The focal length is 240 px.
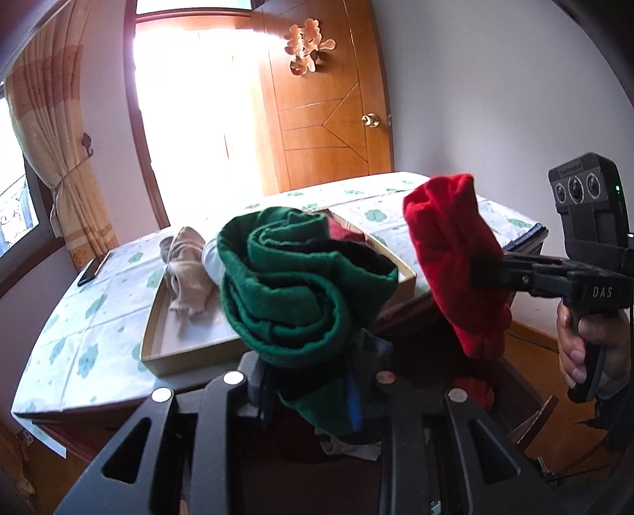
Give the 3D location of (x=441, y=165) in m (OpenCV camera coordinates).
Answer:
(0.484, -0.391, 0.744)

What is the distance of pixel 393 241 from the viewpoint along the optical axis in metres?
0.34

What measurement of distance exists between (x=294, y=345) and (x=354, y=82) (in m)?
1.00

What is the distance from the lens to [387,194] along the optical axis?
1.720 feet

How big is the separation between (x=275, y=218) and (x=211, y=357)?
5.55 inches

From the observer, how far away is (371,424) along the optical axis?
0.213 feet

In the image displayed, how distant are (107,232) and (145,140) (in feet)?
1.33

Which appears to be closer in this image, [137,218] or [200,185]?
[137,218]

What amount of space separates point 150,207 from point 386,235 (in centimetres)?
96.6

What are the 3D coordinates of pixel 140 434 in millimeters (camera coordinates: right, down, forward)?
(-51, 49, 46)

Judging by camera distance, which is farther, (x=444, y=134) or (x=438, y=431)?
(x=444, y=134)

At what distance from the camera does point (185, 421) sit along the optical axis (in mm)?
61

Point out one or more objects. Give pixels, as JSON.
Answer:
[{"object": "dark wooden drawer", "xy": [527, 400]}]

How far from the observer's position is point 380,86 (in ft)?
2.20

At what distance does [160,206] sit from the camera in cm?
88.3

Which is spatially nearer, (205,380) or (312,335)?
(312,335)

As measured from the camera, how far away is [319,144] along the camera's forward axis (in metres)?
0.97

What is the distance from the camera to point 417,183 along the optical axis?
590 millimetres
